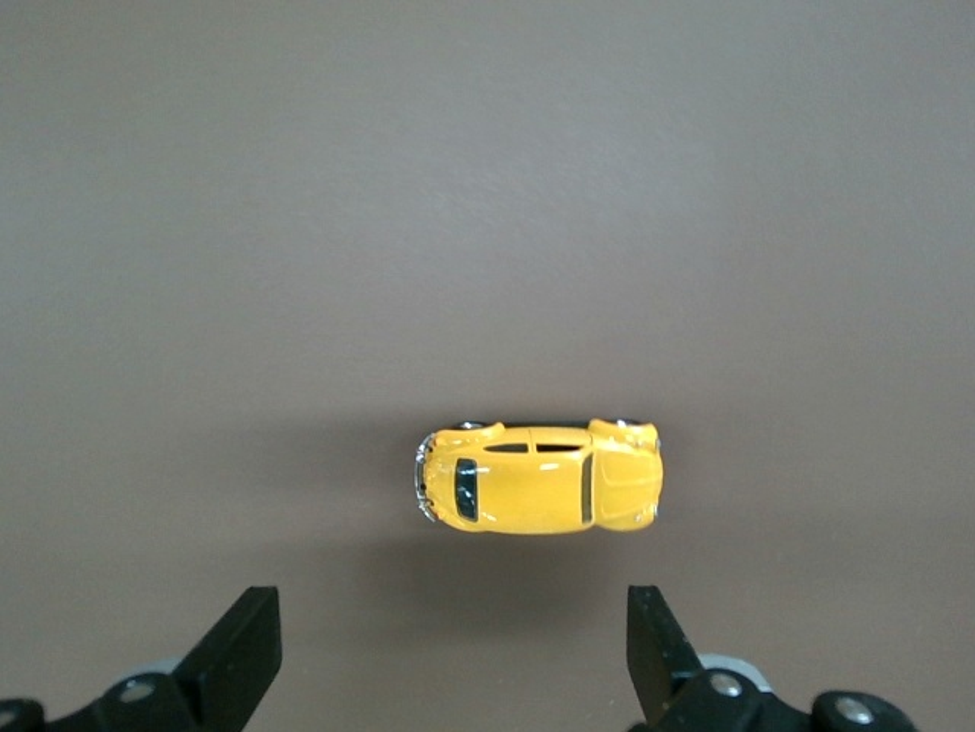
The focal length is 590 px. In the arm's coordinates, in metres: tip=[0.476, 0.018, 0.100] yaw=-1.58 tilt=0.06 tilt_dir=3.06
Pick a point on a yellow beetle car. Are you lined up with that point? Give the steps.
Yellow beetle car: at (503, 476)
Going straight down, the gripper lands at: (467, 497)
Gap right in the image ≈ 0.015 m
Gap up in the image ≈ 0.009 m
Image right, in the arm's axes = (cos(yaw), sin(yaw)) = (cos(-1.58), sin(-1.58)) = (-0.009, -1.000)
Image up, in the arm's axes = (-sin(yaw), cos(yaw)) = (1.000, -0.009)
Move = gap right × image right + gap up × image up = 0.015 × (-0.009, -1.000) + 0.009 × (1.000, -0.009) = (0.009, -0.015) m
New position = tip + move = (0.476, 0.018) + (0.009, -0.015) = (0.485, 0.003) m
Length of the move = √(0.009² + (-0.015)²) = 0.017 m
Lined up (within 0.02 m)? 0.017 < 0.02, so yes
